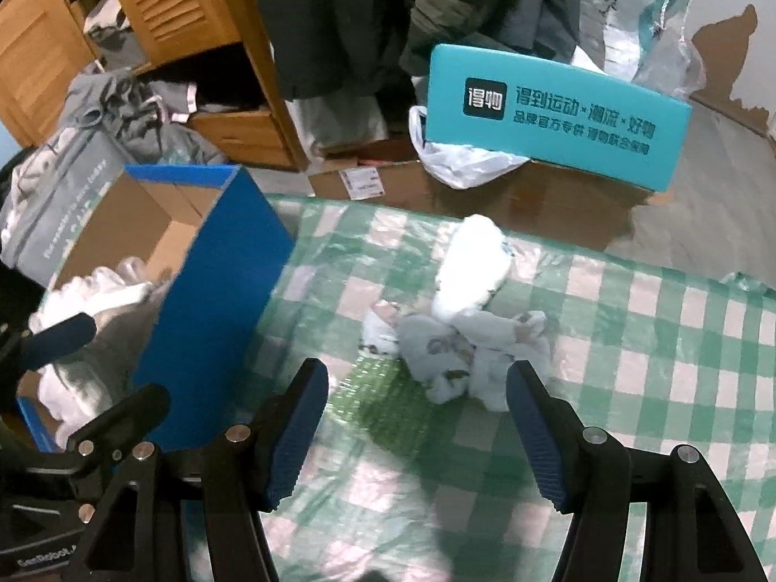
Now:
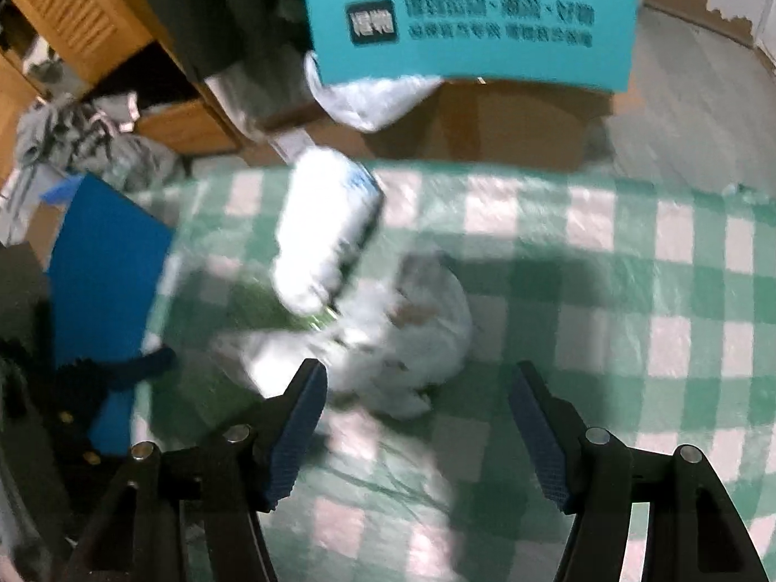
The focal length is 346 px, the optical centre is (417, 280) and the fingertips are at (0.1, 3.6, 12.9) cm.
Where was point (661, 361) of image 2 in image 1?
[678, 392]
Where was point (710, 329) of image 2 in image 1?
[710, 373]
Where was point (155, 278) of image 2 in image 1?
[271, 286]
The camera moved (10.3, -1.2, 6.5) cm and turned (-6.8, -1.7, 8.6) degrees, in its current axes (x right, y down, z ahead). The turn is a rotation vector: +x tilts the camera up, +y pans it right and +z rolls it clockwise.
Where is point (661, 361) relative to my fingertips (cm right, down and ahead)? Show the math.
Same point in image 1: (678, 392)
Lens distortion: too large to triangulate
Depth by eye ≈ 16.1 cm
Right of the camera ≈ 14.3 cm
Down from the camera ≈ 4.8 cm
Offset = (right, down, depth) - fingertips = (14.3, 4.8, 16.1) - (0.1, 3.6, 12.9) = (14.2, 1.2, 3.2) cm
Between the fingers? no
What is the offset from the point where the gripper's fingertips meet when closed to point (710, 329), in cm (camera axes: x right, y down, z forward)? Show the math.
Same point in image 1: (710, 373)
Lens distortion: too large to triangulate
Depth by eye ≈ 15.6 cm
Right of the camera ≈ 18.3 cm
Down from the camera ≈ 3.1 cm
Offset = (right, down, depth) - fingertips = (18.3, 3.1, 15.6) - (0.1, 3.6, 12.9) = (18.2, -0.5, 2.7) cm
Between the fingers? no
